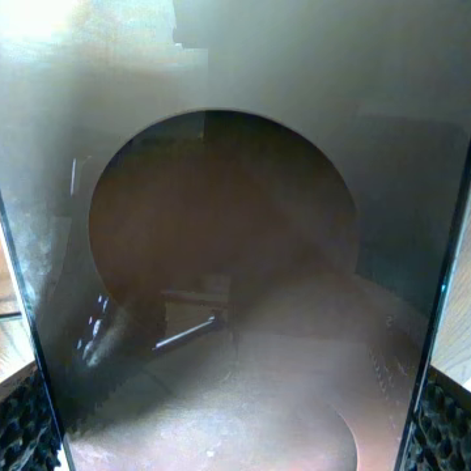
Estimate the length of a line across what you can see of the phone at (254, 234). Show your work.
Real size ~ 8.0 cm
Edges: (3, 234), (459, 234)
Size in pixels = 459 - 3 = 456 px
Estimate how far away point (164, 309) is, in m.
0.08
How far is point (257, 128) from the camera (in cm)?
6.5
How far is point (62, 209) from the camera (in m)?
0.07
